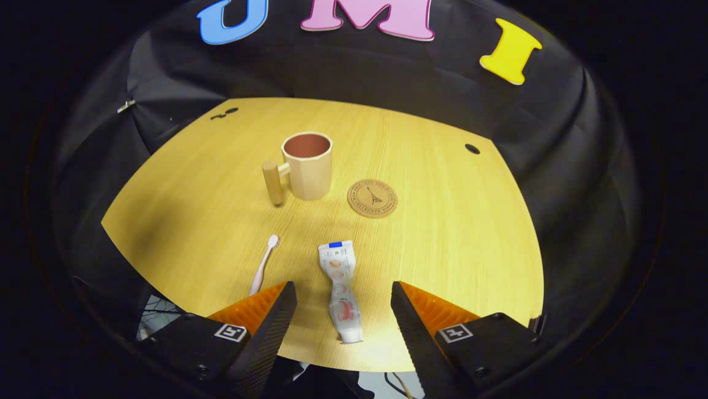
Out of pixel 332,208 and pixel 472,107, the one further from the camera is pixel 472,107.
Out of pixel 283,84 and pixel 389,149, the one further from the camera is pixel 283,84.
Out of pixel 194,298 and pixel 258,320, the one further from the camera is pixel 194,298.
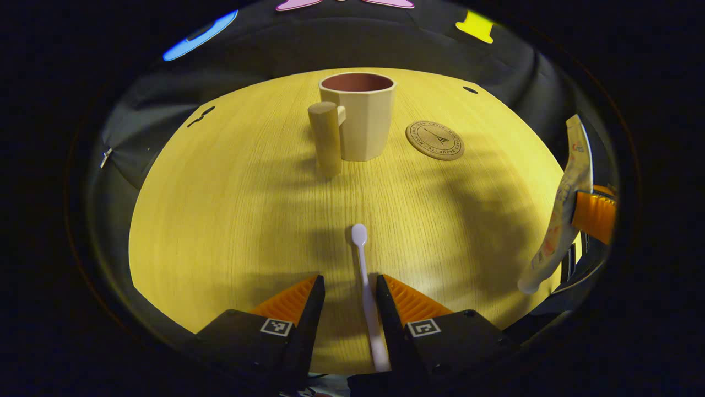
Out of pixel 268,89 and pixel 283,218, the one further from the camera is pixel 268,89.
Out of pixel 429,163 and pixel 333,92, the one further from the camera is pixel 429,163.
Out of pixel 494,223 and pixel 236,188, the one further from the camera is pixel 236,188.
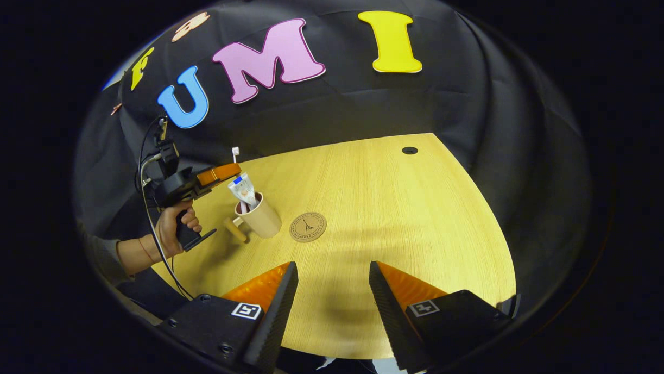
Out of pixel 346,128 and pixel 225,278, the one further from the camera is pixel 346,128.
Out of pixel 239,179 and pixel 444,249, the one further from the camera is pixel 239,179.
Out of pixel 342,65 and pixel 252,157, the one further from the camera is pixel 252,157.
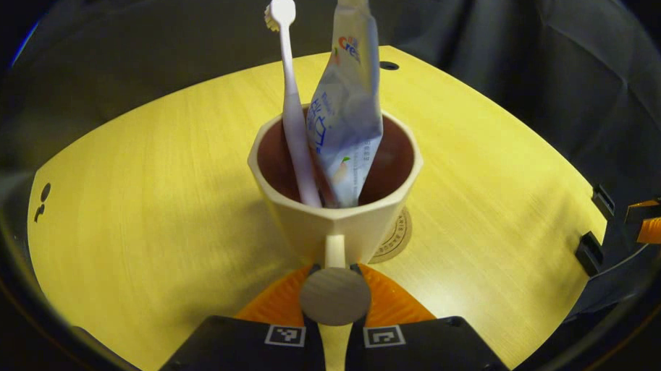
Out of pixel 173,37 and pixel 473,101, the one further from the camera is pixel 473,101.
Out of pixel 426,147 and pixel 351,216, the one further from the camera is pixel 426,147.
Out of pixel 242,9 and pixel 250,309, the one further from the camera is pixel 242,9.
